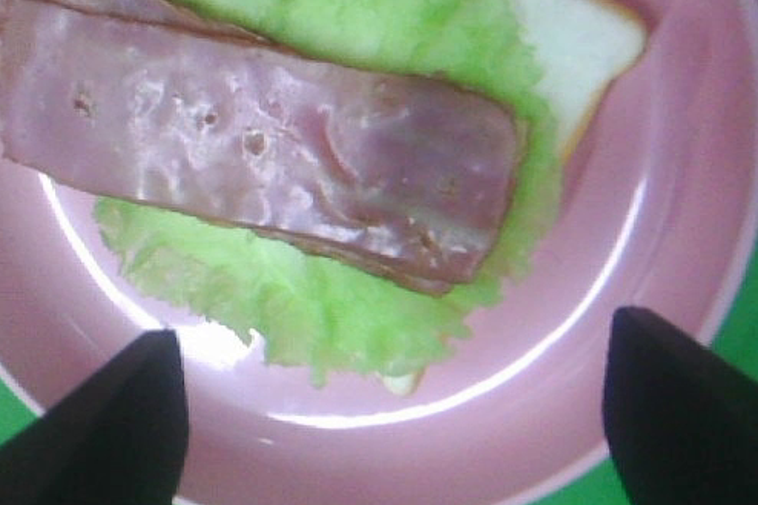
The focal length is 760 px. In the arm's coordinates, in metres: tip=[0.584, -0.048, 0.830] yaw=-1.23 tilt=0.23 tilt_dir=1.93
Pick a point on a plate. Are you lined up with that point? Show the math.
Plate: at (347, 459)
Where the gripper would land: (434, 220)
Offset right in the picture: about -0.023 m
Offset up in the picture: about -0.080 m
Picture right, in the arm's axes = (cos(yaw), sin(yaw)) = (cos(-1.23), sin(-1.23)) = (0.334, -0.942)
Picture up, in the arm's axes = (-sin(yaw), cos(yaw)) = (0.942, 0.334)
Move = offset right * picture right + offset up * picture up = -0.023 * (0.334, -0.942) + (-0.080) * (0.942, 0.334) = (-0.083, -0.005) m
Target = tip + move = (0.584, -0.048) + (-0.083, -0.005) = (0.501, -0.053) m
Distance to move = sqrt((-0.083)^2 + (-0.005)^2) = 0.083 m
Lined up (within 0.02 m)? 0.083 >= 0.02, so no
